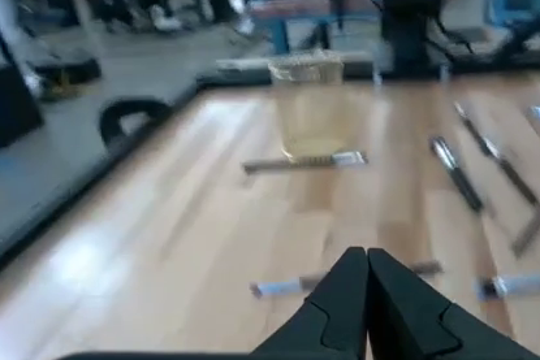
**Question:** What would you say the width of the cup is? Use cm. Number only.
**Answer:** 8.2

**Question:** How long is the cup, as best you can tell? Use cm. Number only.
**Answer:** 11.6

**Question:** depth from camera for the cup
Use cm. Number only.
**Answer:** 46.8

